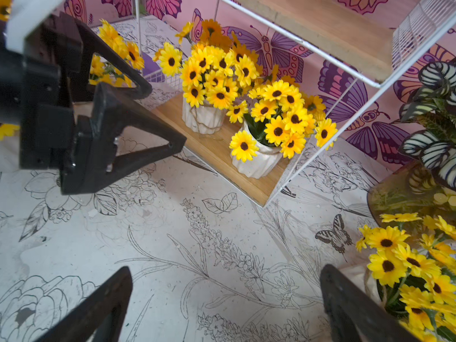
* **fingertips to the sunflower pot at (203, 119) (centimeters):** 31
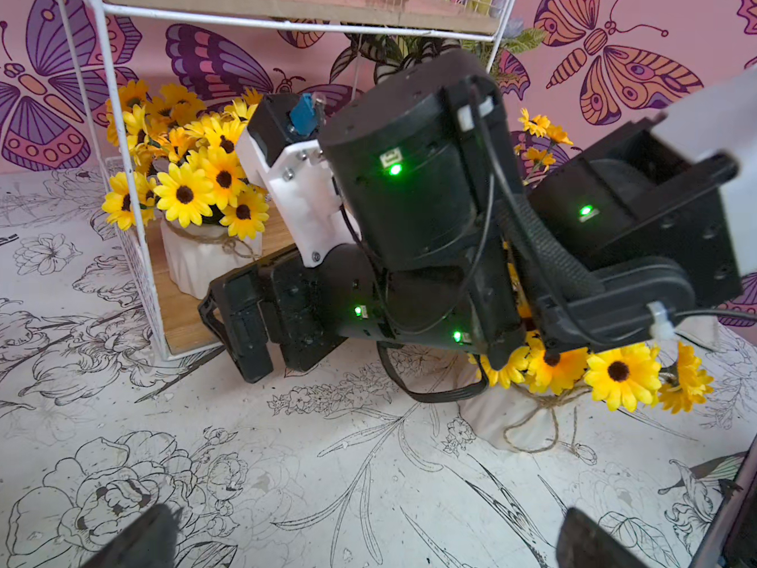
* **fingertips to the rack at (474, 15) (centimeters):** 36
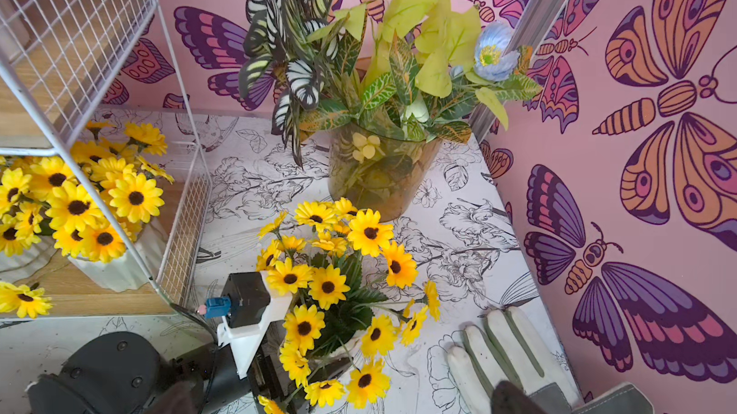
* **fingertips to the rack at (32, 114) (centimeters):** 20
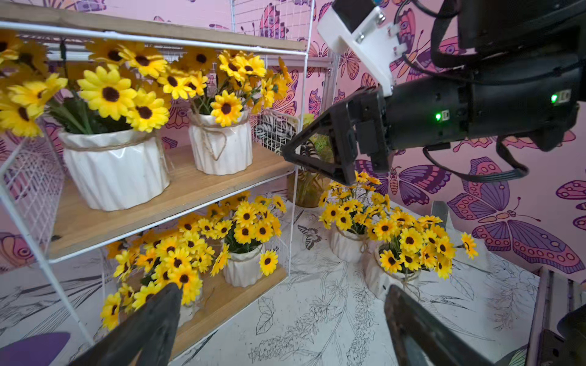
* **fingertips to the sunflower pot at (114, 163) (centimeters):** 21
